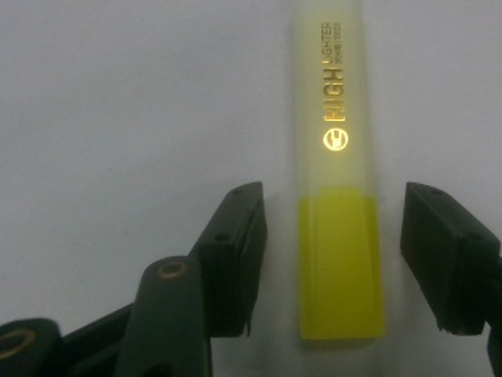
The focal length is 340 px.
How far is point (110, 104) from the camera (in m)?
0.123
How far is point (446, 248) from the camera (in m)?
0.072
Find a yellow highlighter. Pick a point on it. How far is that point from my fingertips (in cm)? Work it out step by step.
Where the fingertips would meet: pixel (330, 211), depth: about 11.4 cm
Yellow highlighter: pixel (339, 244), depth: about 10.7 cm
Forward = object depth - fingertip depth = 10.7 - 11.4 = -0.7 cm
Right of the fingertips: about 0.2 cm
Down from the fingertips: about 1.0 cm
Distance = sqrt(forward^2 + right^2 + down^2) = sqrt((-0.7)^2 + 0.2^2 + 1.0^2) = 1.2 cm
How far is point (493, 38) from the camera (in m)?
0.137
